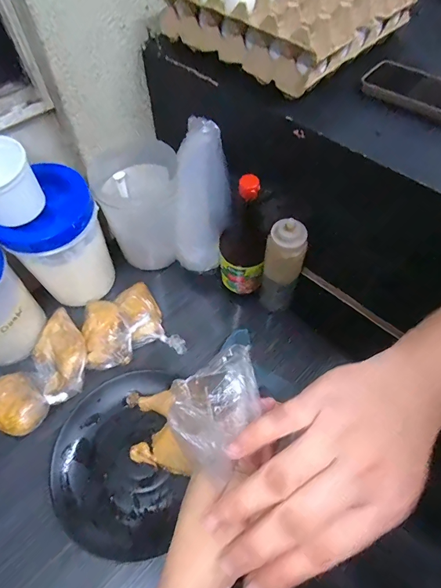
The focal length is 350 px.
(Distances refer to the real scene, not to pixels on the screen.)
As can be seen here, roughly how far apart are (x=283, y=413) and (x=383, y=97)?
0.497 meters

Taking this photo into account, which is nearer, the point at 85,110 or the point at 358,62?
the point at 358,62

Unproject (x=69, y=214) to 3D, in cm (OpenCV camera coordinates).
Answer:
(-24.5, -12.8, 57.5)

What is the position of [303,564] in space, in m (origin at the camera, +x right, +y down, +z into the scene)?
(0.040, 0.131, 0.171)

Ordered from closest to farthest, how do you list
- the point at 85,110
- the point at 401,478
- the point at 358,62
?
the point at 401,478 < the point at 358,62 < the point at 85,110

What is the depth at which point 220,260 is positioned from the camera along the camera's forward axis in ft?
2.225

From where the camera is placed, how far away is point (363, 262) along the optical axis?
0.558 metres

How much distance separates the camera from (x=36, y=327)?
686 millimetres

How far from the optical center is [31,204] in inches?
21.66

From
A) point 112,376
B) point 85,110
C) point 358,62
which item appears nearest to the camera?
point 358,62

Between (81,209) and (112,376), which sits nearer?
(81,209)

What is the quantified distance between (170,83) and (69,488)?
67.5cm

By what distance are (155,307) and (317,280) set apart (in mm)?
317

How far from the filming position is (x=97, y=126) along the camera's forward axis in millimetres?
621

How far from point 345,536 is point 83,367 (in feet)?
1.798

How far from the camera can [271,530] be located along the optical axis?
0.174 meters

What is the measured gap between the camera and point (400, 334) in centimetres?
60.3

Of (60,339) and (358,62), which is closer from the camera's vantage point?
(358,62)

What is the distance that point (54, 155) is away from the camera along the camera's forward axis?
0.654 metres

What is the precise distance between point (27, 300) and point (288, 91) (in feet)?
1.866

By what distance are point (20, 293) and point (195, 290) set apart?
37.6cm

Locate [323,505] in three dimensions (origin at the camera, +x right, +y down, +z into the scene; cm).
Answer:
(5.1, 10.5, 17.6)

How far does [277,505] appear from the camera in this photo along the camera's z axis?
177mm
